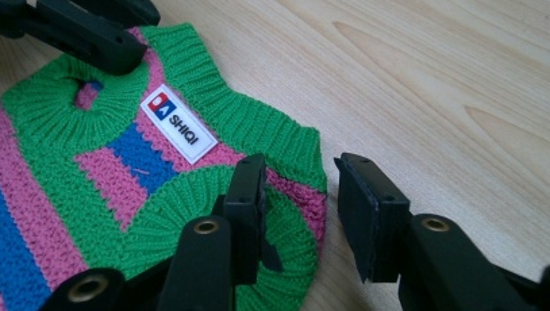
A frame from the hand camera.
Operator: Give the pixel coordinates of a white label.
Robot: (180, 123)
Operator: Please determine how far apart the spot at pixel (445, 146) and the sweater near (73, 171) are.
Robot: Around 6.1 inches
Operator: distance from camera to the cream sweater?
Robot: Cream sweater not visible
